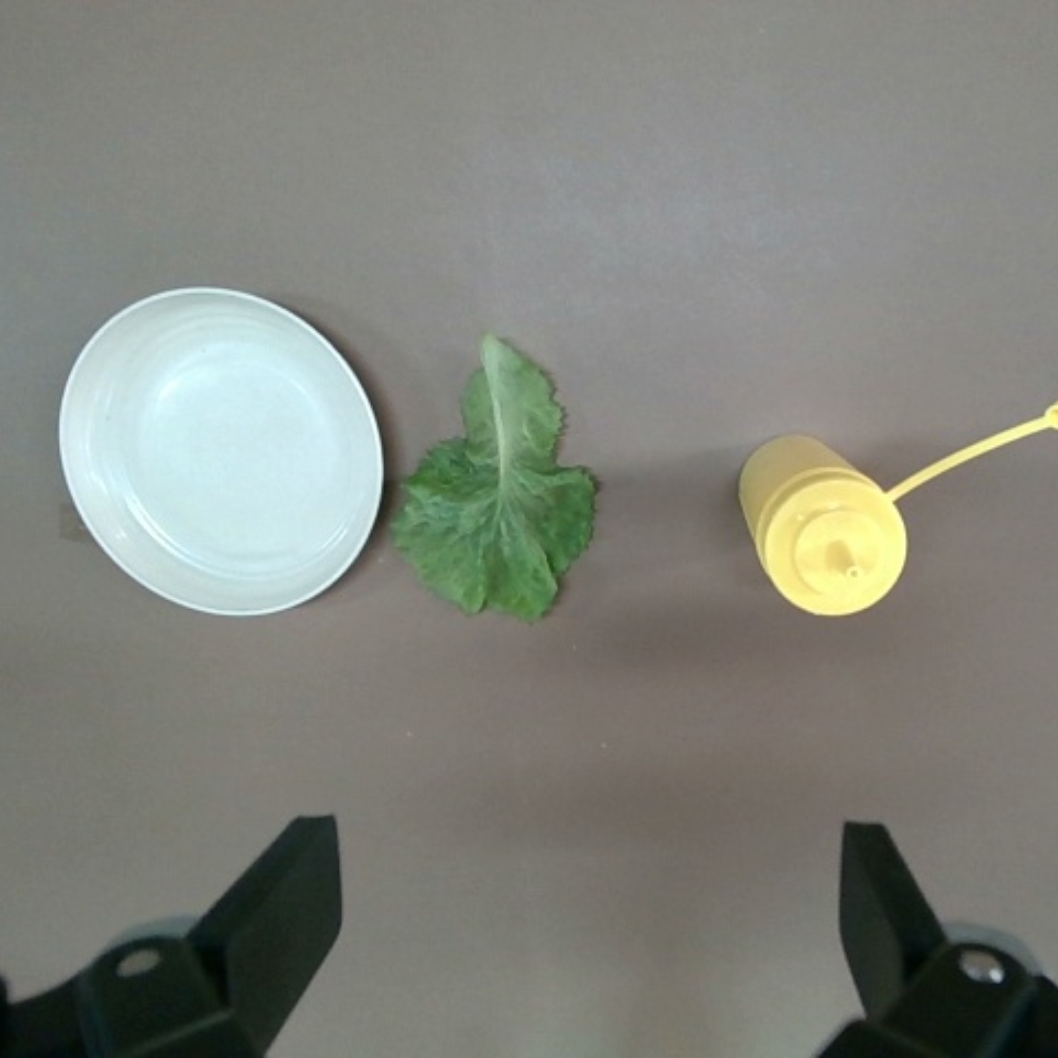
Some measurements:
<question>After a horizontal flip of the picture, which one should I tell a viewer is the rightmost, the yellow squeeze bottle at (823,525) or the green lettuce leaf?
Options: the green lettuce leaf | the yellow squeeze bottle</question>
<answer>the green lettuce leaf</answer>
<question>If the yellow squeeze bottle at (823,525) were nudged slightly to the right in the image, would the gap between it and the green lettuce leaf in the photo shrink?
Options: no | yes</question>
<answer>no</answer>
